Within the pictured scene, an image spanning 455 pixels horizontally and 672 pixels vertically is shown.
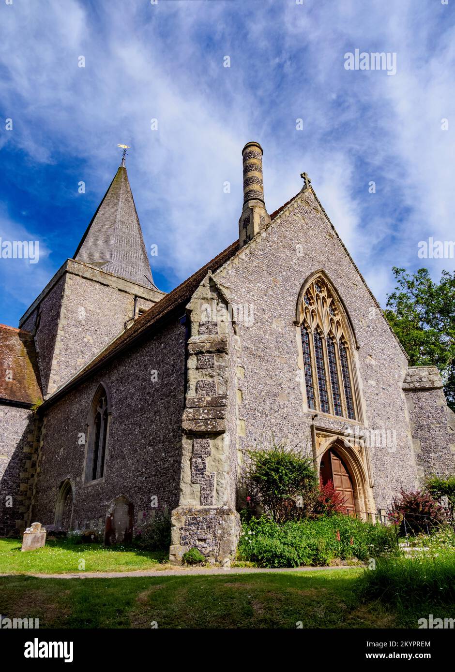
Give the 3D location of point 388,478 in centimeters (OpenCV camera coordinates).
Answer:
(446, 395, 1326)

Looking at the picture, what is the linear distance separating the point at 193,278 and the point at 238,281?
15.4ft

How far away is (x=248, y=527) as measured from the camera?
28.9 feet

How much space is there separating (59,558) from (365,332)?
1061 centimetres

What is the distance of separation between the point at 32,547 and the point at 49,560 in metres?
2.49

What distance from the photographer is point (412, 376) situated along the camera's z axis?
15625 mm

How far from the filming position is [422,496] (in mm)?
11969

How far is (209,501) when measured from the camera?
8.14m

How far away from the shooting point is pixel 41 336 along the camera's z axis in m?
21.9

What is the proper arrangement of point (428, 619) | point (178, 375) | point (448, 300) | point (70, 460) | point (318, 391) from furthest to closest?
1. point (448, 300)
2. point (70, 460)
3. point (318, 391)
4. point (178, 375)
5. point (428, 619)

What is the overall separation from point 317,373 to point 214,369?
4720 millimetres

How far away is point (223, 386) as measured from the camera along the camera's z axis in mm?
8961

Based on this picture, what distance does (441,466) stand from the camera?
552 inches

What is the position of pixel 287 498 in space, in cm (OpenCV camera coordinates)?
(119, 321, 947)

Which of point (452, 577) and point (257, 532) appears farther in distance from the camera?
point (257, 532)

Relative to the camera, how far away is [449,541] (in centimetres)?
717

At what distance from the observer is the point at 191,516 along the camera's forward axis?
26.3 ft

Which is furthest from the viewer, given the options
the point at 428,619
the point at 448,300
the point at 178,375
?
the point at 448,300

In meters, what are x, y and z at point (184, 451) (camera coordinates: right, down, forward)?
(-0.78, 2.08, 8.60)

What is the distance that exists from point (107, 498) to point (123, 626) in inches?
339

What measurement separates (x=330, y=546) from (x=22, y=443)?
521 inches

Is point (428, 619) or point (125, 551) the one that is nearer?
point (428, 619)

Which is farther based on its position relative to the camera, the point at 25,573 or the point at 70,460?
the point at 70,460
